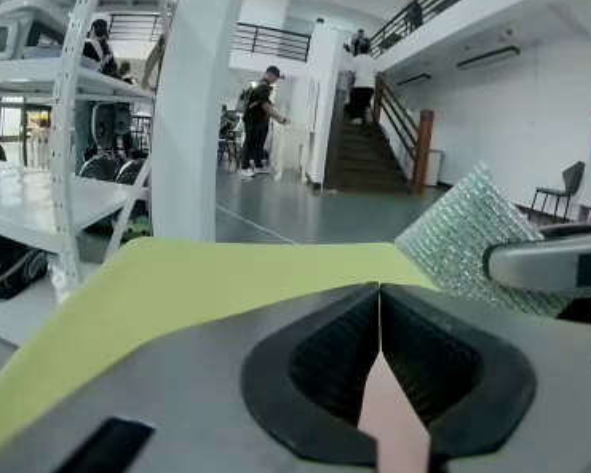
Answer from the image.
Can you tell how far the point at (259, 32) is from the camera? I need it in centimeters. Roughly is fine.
Close to 456 centimeters.

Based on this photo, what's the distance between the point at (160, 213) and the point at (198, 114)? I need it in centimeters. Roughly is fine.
roughly 43 centimeters

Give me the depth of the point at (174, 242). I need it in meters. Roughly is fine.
About 0.54 meters from the camera.

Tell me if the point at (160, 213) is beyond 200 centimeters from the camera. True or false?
False.

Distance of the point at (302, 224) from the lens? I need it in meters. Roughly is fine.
Maybe 1.91 meters.

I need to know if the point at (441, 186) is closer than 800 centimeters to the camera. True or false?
True.

